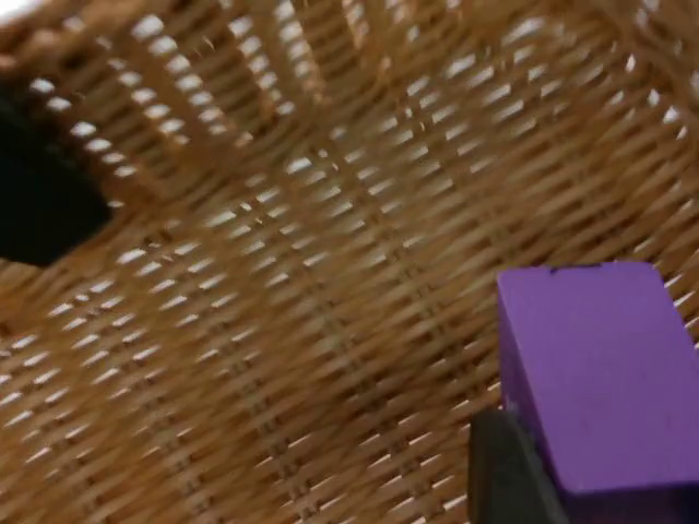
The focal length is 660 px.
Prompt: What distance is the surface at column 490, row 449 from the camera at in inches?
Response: Roughly 4.0 in.

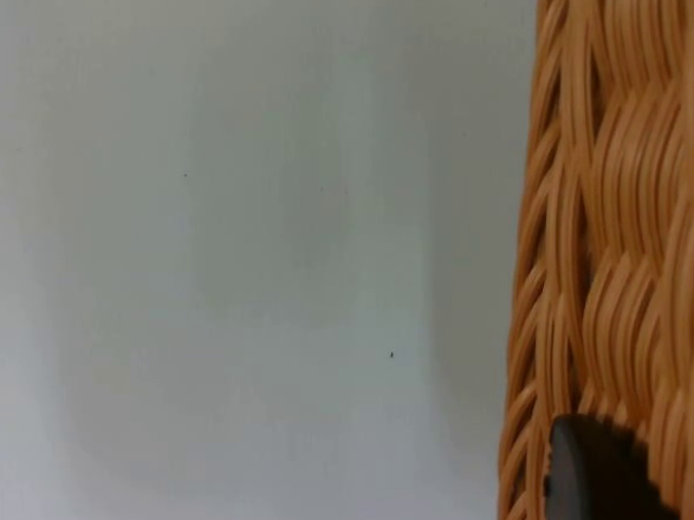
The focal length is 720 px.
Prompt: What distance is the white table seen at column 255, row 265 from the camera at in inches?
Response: Roughly 9.7 in.

